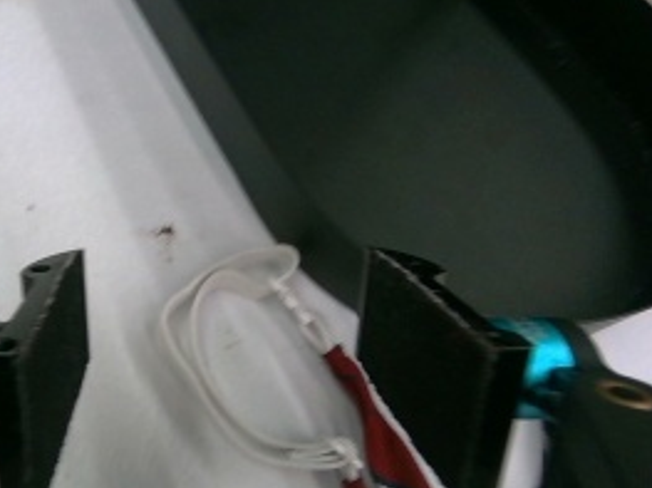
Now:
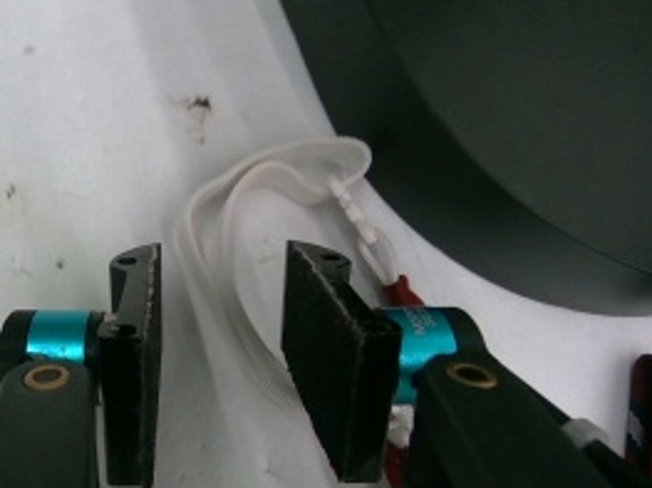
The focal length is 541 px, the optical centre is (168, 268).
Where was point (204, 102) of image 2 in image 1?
[168, 230]
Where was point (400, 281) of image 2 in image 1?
[335, 349]
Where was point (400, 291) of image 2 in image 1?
[335, 356]
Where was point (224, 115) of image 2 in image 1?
[185, 238]
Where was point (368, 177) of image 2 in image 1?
[307, 272]
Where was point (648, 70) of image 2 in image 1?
[508, 161]
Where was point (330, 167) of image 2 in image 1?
[270, 268]
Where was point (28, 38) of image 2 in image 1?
[29, 199]
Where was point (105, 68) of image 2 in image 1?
[89, 214]
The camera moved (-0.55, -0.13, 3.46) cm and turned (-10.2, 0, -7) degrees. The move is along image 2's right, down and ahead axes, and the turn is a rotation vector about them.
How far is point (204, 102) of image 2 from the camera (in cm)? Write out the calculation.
Same point in image 1: (168, 230)
Lens distortion: small
Without the rotation = (168, 230) rotated by (10.2, 0, 7) degrees = (179, 131)
Disparity in y = 131 - 102 = 29 px
Pixels from centre = 131 - 268 = -137 px
Depth = (focal length * move down - pixels from centre * move ahead) / disparity = (541 * (-0.13) - (-137) * 3.46) / 29 = (-70.33 - (-474.02)) / 29 = 403.69 / 29 = 13.9 cm
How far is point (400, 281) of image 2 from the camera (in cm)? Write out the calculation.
Same point in image 1: (335, 349)
Lens distortion: small
Without the rotation = (335, 349) rotated by (10.2, 0, 7) degrees = (328, 272)
Disparity in x = 328 - 400 = -72 px
Pixels from centre = 328 - 168 = 160 px
Depth = (focal length * move right - pixels from centre * move ahead) / disparity = (541 * (-0.55) - 160 * 3.46) / (-72) = (-297.55 - 553.6) / (-72) = -851.15 / (-72) = 11.8 cm
